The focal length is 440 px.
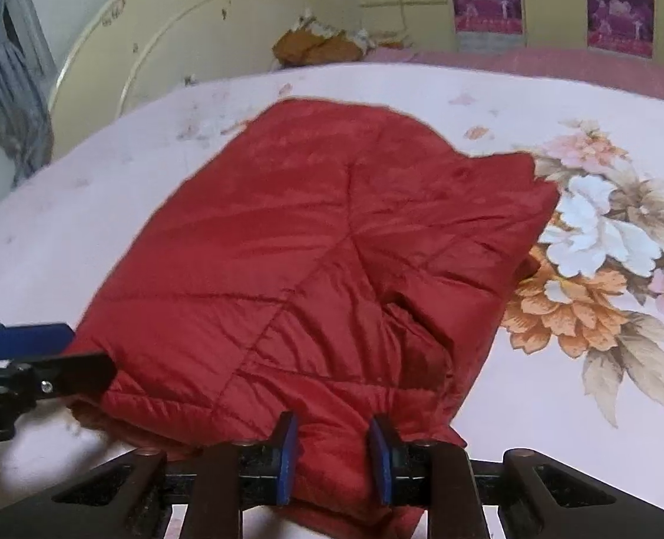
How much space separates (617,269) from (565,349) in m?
0.088

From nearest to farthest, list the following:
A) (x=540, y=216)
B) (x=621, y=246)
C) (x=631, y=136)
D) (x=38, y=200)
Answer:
(x=540, y=216) < (x=621, y=246) < (x=631, y=136) < (x=38, y=200)

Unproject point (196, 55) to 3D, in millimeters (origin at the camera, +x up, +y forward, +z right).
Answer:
(700, 1241, -434)

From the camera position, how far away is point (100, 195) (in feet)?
1.561

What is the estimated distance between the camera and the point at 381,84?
564 mm

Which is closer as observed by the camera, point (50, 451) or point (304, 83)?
point (50, 451)

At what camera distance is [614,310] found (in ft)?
0.756

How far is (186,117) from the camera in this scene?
606 mm

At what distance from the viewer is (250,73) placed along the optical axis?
1482 mm

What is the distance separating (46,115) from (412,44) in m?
1.978

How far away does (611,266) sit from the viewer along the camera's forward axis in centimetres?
25.7

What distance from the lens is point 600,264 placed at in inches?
10.28

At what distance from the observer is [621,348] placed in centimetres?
20.9

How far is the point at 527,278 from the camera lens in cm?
26.3

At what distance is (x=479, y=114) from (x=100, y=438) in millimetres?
480

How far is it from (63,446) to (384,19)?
2519 millimetres

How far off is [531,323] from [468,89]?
1.249ft

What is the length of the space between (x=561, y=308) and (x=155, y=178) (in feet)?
1.408

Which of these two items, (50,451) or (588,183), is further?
(588,183)

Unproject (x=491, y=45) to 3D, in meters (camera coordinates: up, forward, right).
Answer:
(1.245, 2.043, 0.852)

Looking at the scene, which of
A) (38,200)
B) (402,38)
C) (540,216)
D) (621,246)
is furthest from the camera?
(402,38)

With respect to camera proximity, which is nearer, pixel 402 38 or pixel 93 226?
pixel 93 226

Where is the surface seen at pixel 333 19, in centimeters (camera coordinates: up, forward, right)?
(128.7, 196.6, 0.3)
